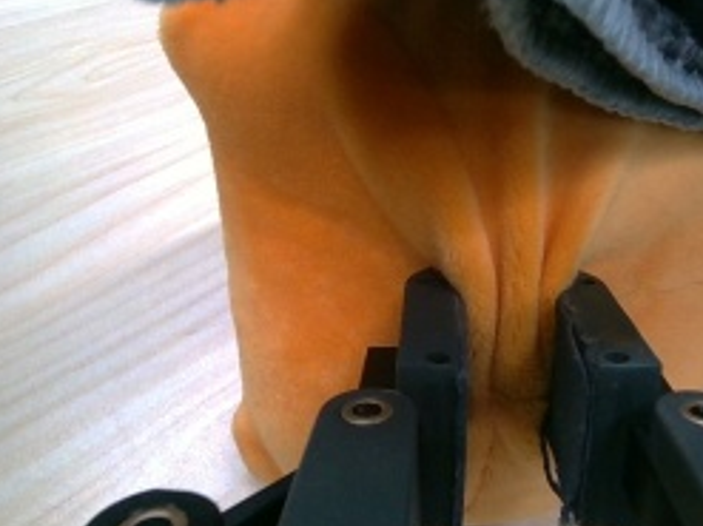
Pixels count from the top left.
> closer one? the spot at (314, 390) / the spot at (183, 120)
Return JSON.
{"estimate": "spot at (314, 390)"}
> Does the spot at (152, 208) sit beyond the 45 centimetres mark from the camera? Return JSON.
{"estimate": false}
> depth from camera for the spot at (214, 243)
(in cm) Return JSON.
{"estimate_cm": 21.1}
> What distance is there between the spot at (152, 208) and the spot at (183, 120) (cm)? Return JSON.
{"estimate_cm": 4.8}
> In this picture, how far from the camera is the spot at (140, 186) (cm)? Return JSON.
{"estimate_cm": 22.8}
